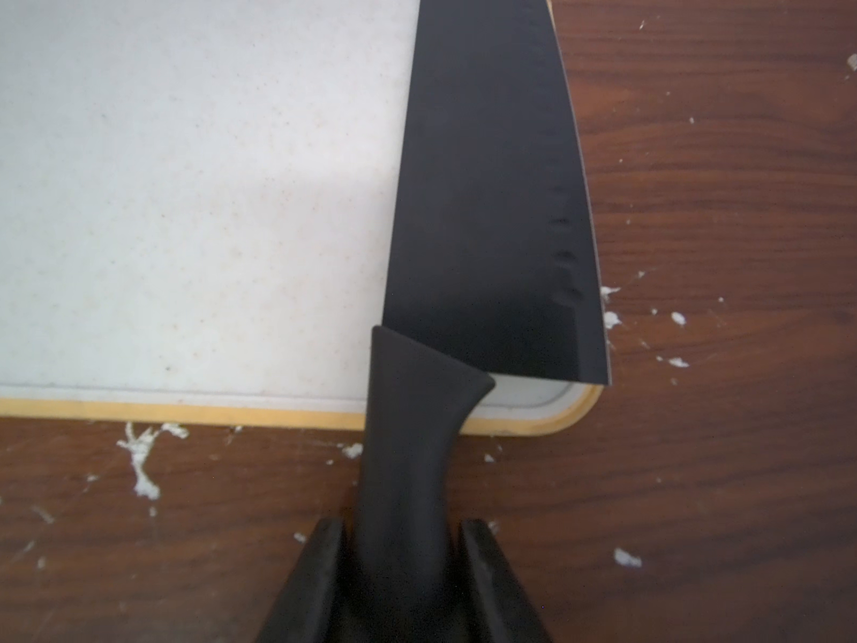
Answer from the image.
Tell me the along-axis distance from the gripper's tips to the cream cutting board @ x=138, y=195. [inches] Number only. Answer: 2.9
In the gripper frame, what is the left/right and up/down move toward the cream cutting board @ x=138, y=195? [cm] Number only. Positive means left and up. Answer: 9.2, 6.7
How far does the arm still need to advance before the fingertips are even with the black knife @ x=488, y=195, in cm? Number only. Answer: 6.8
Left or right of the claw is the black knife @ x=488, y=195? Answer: right
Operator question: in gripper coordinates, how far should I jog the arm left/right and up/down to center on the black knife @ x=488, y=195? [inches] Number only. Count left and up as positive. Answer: -1.4, 2.7
